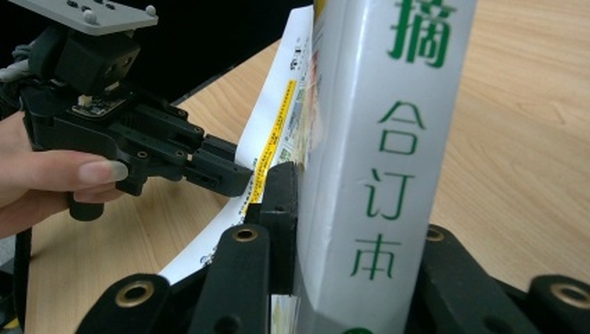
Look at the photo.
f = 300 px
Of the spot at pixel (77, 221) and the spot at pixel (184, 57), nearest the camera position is the spot at pixel (77, 221).
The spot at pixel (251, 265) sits 6.1 centimeters from the camera.
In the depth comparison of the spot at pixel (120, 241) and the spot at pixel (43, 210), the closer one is the spot at pixel (43, 210).
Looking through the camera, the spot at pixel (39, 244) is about 29.7 centimeters away.
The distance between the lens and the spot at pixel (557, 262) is 16.1 centimeters.
